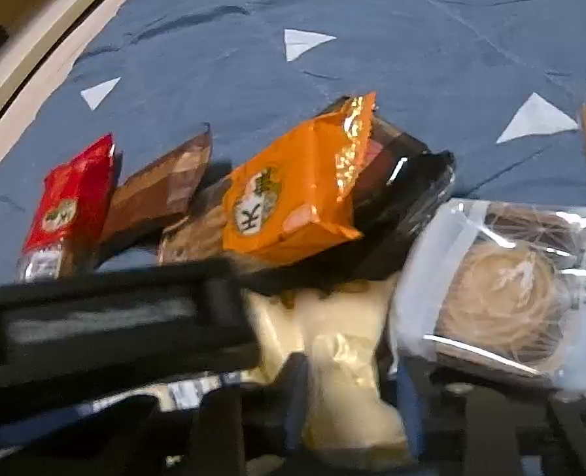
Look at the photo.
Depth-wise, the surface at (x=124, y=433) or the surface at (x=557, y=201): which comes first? The surface at (x=124, y=433) is closer to the camera.
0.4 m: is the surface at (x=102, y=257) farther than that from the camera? no
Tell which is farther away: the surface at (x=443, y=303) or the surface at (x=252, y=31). The surface at (x=252, y=31) is deeper.
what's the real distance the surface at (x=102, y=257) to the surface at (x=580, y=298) I get 0.232 m.
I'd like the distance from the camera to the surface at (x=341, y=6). The surface at (x=341, y=6) sits about 0.327 m away.
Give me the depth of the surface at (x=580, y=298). The surface at (x=580, y=298) sits about 0.143 m away.
